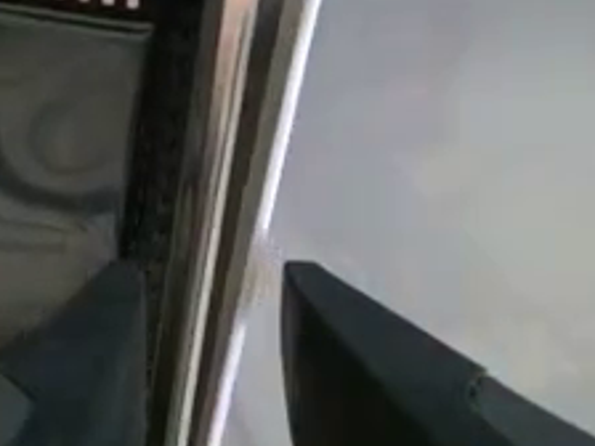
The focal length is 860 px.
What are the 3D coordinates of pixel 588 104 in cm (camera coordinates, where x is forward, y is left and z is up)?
(20.9, -6.4, 2.7)

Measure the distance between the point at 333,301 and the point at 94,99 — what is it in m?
0.163

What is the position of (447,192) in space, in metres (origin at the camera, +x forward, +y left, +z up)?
(0.204, -0.032, 0.007)

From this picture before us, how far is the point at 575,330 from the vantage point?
21.6 centimetres

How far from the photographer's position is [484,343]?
0.211 meters

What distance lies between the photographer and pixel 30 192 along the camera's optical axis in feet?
0.761

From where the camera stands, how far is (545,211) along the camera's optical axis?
8.30 inches

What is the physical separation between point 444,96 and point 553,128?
27 mm

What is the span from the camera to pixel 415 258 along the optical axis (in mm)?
203

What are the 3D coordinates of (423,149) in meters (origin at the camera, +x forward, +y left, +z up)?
(0.201, -0.027, 0.017)

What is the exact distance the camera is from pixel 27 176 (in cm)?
23.2

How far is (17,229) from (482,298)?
0.121 metres

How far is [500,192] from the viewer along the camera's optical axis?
0.682ft

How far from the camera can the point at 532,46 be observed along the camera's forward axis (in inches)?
8.01

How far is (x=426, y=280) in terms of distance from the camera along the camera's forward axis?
0.671 feet

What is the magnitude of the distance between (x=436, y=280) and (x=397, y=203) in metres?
0.020
